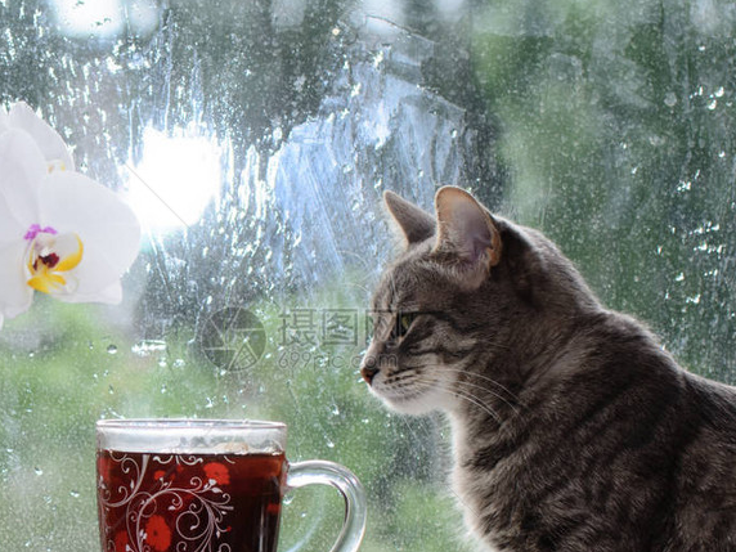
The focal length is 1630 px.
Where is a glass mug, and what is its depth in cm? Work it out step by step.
Position in the image: (206, 528)
Endpoints: (101, 533), (366, 517)
Span in the image = √((366 - 101)² + (533 - 517)²) = 265 px
Real span ≈ 13.2 cm
Distance from the camera = focal length × real span / span in the image = 1630 × 13.2 / 265 = 81.2 cm
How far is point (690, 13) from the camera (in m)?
0.99
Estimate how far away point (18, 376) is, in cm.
98.9
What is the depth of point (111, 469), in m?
0.82
